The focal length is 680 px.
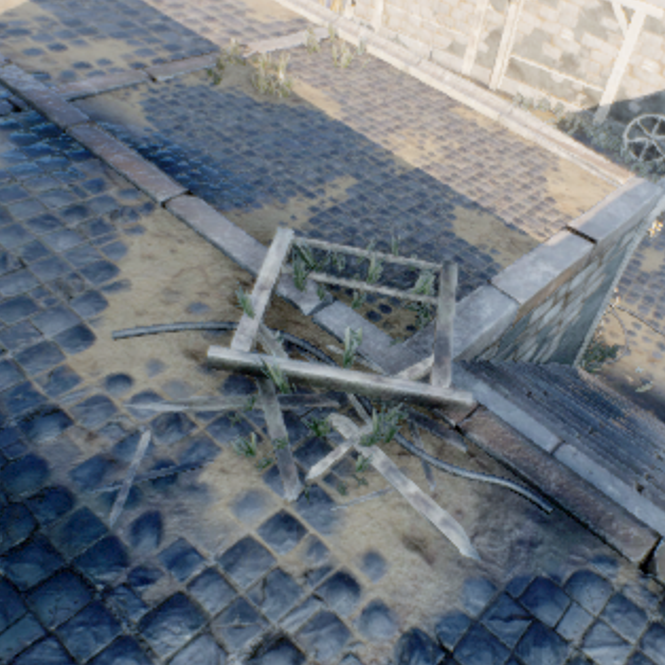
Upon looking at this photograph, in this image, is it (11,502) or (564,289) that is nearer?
(11,502)

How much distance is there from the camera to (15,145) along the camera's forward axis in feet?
21.2

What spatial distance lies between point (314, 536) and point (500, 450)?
4.42 feet

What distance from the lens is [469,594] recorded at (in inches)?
146

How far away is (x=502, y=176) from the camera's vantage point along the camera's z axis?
23.2 feet

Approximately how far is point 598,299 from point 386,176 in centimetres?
331

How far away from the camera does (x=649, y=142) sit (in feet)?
47.7

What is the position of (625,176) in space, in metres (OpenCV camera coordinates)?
(3.38, -1.78, 7.33)

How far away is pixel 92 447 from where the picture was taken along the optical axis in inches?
168

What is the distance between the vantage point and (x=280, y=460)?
4209mm

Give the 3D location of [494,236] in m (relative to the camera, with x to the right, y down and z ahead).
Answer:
(1.57, -0.92, 6.28)

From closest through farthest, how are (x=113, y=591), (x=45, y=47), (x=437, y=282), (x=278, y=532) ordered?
1. (x=113, y=591)
2. (x=278, y=532)
3. (x=437, y=282)
4. (x=45, y=47)

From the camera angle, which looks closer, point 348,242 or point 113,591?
point 113,591

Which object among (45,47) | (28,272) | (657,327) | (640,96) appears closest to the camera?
(28,272)

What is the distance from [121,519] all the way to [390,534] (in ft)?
4.89

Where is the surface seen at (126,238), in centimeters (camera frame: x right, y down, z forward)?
(-158, -75, 569)

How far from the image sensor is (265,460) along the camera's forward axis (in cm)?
415

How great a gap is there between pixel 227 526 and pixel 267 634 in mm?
659

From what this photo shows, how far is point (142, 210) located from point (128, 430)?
2307mm

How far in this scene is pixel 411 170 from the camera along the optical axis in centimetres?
697

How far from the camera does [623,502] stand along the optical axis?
4.18 metres

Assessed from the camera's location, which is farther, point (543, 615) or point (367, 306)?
point (367, 306)

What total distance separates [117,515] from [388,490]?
152 cm
